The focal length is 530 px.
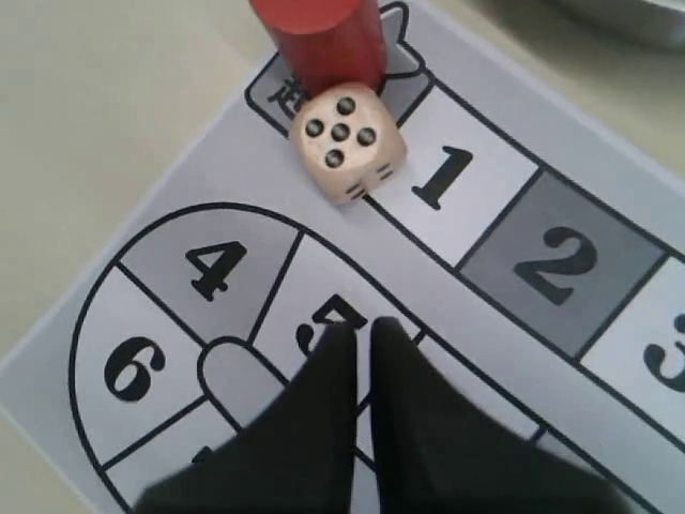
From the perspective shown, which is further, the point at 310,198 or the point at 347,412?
the point at 310,198

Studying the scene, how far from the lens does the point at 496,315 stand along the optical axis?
0.567 ft

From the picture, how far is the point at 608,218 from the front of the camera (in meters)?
0.171

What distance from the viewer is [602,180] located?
17.2cm

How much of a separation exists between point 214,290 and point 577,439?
0.128 m

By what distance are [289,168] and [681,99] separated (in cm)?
13.1

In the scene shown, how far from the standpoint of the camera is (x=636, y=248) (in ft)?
0.552

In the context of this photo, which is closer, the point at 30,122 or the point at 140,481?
the point at 140,481

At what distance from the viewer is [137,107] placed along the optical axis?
200 mm

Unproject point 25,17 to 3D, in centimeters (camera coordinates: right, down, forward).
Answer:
(-12.6, -8.7, 21.1)

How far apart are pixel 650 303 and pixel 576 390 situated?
0.035 m

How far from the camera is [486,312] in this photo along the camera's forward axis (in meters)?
0.173

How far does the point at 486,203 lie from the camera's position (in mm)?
177

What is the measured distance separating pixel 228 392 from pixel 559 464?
0.462 ft

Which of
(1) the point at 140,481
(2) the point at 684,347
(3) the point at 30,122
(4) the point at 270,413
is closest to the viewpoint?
(4) the point at 270,413

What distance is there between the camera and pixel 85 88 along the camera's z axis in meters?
0.204

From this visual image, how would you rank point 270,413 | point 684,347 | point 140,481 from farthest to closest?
point 140,481 > point 684,347 > point 270,413

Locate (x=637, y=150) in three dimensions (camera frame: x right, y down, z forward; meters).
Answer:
(0.096, -0.028, 0.172)

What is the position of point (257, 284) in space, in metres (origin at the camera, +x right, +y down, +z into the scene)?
(-0.030, 0.017, 0.186)

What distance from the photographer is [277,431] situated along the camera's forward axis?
7.2 cm

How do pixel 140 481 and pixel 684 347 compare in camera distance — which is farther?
pixel 140 481

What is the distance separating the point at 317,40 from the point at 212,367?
4.50 inches

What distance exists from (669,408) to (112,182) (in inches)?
7.95
